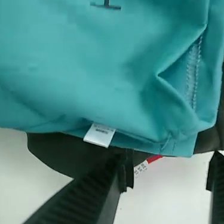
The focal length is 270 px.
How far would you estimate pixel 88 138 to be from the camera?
0.489 feet

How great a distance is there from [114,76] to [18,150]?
146 millimetres

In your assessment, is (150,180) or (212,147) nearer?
(212,147)

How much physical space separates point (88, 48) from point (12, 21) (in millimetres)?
41

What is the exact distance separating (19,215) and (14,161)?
0.173ft

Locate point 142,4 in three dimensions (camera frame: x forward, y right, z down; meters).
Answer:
(0.158, 0.018, -0.062)

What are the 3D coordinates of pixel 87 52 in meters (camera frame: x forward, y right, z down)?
(0.160, -0.014, -0.034)

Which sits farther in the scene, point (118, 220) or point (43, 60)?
point (118, 220)

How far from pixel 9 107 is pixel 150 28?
93mm

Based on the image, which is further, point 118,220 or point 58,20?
point 118,220

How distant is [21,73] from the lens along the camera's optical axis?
15.1 centimetres

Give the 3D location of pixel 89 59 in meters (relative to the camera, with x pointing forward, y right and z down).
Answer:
(0.159, -0.012, -0.030)

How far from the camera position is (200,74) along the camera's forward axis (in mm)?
142

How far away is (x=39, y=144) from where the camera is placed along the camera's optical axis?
18.8cm

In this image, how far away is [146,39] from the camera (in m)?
0.156

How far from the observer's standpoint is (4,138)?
261 millimetres

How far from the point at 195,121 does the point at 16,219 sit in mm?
212

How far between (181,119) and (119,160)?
1.55 inches

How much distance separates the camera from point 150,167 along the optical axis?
0.247 meters

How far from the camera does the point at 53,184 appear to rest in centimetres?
26.0

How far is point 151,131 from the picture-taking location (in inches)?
5.76
